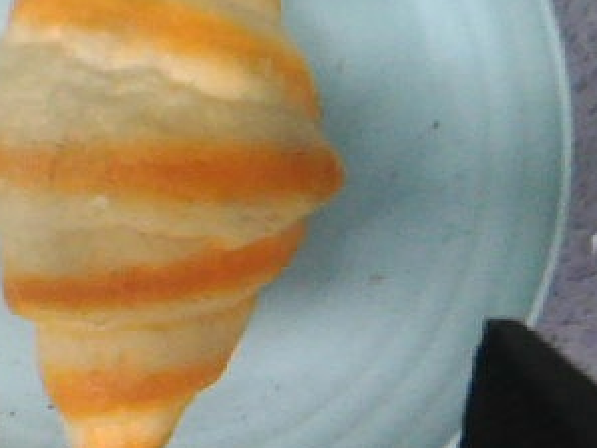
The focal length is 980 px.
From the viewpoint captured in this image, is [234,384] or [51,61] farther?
[234,384]

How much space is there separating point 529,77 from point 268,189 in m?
0.086

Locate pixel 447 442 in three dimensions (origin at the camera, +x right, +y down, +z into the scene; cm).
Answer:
(3.5, 5.1, 24.0)

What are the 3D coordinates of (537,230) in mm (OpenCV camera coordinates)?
(59, 1, 251)

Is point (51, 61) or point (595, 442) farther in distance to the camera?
point (51, 61)

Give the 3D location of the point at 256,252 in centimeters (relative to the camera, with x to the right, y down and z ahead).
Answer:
(-0.9, 0.6, 21.5)

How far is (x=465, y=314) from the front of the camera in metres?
0.254

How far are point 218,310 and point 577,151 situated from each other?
4.98 inches

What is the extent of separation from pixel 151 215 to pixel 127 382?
1.51 inches

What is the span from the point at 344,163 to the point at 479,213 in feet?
0.122

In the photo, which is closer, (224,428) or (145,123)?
(145,123)

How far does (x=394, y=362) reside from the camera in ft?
0.835

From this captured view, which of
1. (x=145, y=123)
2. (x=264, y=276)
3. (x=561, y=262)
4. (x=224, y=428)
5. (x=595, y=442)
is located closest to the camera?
(x=595, y=442)

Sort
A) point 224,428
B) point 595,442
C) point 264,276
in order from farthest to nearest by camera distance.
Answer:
point 224,428 → point 264,276 → point 595,442

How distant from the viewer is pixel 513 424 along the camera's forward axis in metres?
0.104

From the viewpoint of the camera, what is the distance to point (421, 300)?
0.259m

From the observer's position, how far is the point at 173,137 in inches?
7.76

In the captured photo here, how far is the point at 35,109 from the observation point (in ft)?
0.648

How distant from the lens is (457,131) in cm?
26.6

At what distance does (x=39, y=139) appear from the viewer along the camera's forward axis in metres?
0.197

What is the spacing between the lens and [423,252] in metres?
0.263

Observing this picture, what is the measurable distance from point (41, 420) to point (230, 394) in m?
0.046

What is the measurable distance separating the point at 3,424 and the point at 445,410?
0.105m
